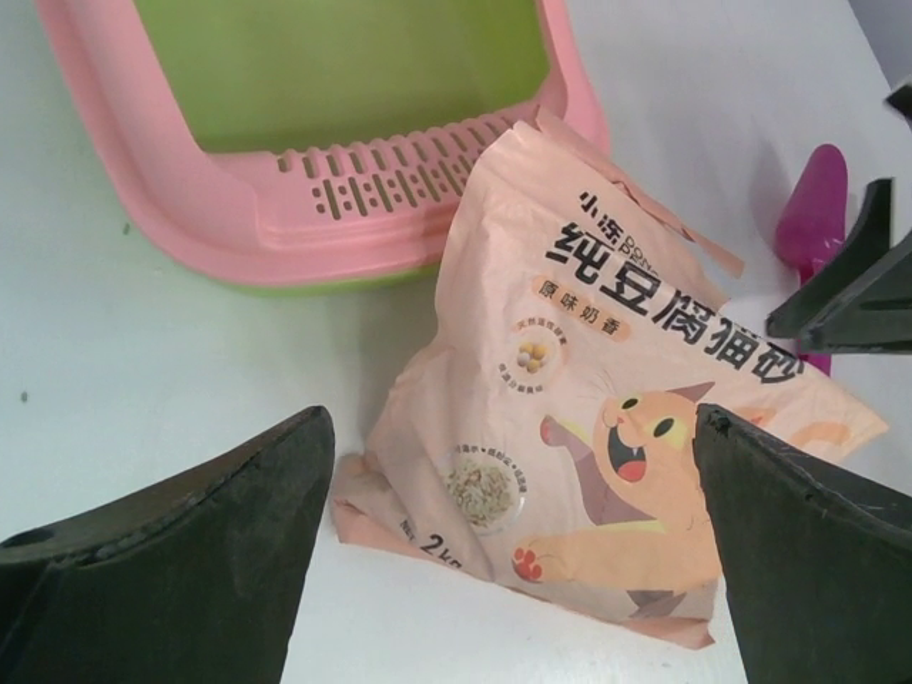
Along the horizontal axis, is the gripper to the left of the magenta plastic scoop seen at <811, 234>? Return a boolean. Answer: True
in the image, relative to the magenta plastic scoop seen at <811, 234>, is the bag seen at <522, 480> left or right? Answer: left
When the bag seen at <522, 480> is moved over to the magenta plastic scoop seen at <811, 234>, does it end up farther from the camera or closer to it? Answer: farther
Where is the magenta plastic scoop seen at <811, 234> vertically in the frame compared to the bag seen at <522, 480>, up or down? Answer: up
